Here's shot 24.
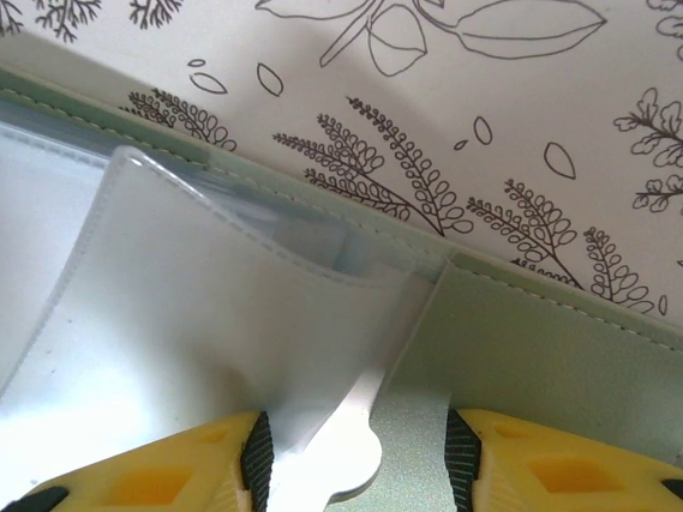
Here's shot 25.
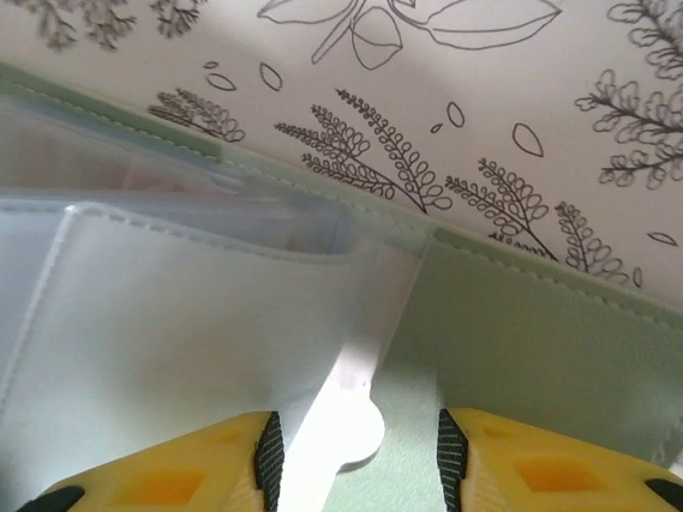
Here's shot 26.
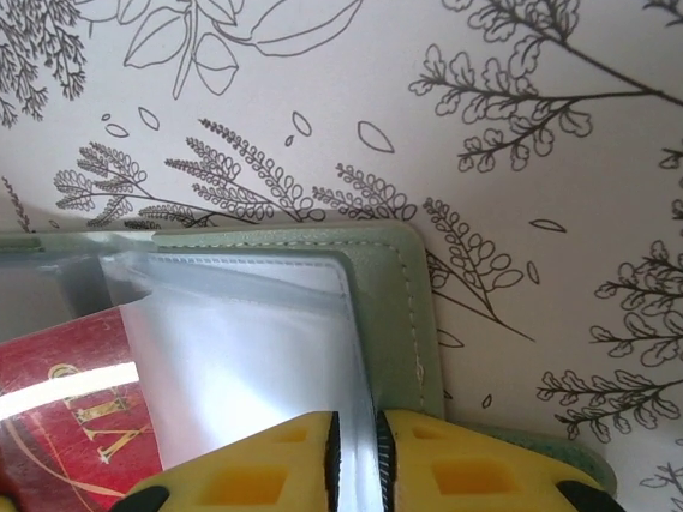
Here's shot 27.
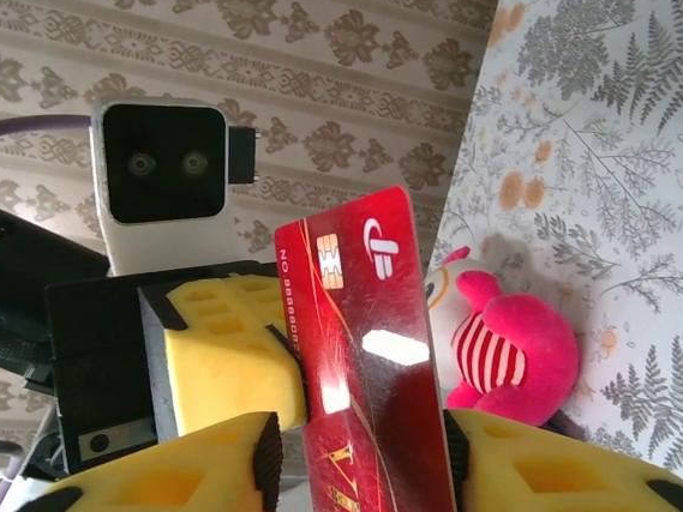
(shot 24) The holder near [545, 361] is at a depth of 8.5 cm.
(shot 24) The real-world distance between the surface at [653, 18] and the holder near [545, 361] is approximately 5.7 cm.
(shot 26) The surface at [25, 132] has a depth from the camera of 11.1 cm.
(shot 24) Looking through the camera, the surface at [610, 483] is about 6.3 cm away.
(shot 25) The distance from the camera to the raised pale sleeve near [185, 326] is 9.6 cm.
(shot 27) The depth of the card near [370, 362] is 8.6 cm.
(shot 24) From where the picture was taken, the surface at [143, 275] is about 8.7 cm away.
